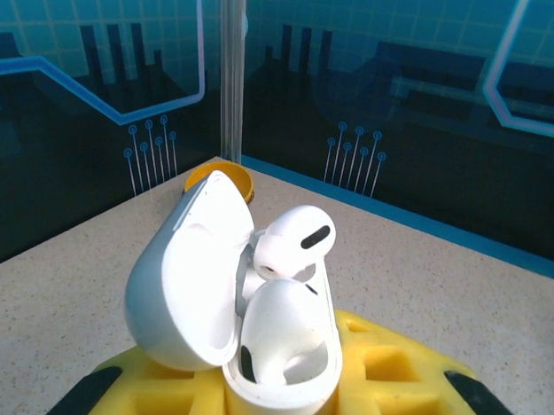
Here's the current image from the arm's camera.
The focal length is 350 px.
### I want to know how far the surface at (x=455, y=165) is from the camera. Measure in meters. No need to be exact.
0.62

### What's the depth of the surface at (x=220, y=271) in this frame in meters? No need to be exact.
0.07

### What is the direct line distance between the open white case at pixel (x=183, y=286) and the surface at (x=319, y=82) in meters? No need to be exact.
0.70

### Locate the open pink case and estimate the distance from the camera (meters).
not found

